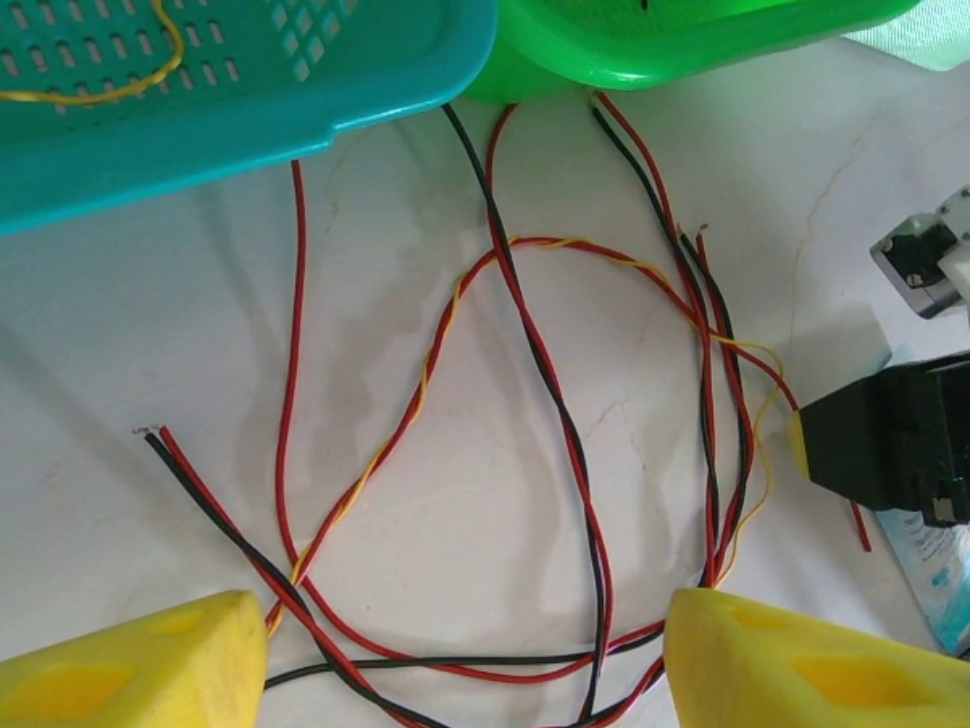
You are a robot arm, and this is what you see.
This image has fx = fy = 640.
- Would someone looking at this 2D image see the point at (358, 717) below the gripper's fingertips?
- yes
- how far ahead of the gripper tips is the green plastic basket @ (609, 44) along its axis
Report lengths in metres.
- roughly 0.162 metres
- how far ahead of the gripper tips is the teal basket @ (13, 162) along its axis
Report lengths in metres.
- roughly 0.063 metres
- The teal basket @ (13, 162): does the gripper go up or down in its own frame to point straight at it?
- up
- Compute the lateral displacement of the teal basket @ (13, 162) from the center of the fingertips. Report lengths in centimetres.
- 9.1 centimetres to the left
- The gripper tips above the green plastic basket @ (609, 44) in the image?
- no
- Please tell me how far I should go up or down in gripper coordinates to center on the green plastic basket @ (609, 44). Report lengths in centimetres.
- 8.3 centimetres up
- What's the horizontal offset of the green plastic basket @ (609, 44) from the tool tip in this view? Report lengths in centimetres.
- 4.7 centimetres to the right
